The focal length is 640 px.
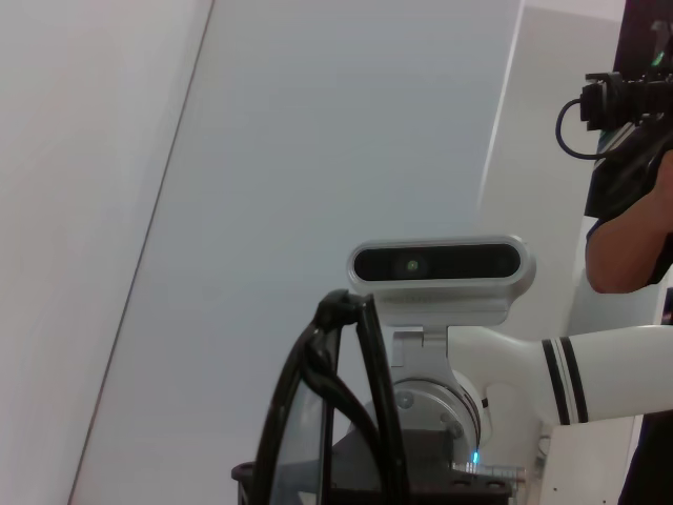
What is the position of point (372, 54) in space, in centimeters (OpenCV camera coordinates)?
(5.2, -24.3, 77.5)

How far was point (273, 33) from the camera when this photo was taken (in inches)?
31.57

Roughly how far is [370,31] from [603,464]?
1.504 metres

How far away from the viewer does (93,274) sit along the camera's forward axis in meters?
0.700

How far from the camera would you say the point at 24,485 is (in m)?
0.661

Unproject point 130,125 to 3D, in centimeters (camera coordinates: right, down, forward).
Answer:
(-21.9, -14.3, 71.2)

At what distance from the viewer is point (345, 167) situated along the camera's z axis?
30.04 inches

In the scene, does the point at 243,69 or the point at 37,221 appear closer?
the point at 37,221

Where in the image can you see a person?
[631,210]

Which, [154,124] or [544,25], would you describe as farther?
[544,25]

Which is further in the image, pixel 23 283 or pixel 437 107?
pixel 437 107

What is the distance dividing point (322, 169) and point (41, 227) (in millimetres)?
318

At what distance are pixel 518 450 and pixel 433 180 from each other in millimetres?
1408

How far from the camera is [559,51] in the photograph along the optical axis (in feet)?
6.624

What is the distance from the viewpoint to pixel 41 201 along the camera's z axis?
1.937ft

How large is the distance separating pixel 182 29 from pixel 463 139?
36.0cm

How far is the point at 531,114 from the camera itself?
6.473ft

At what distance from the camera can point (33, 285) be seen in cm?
60.3
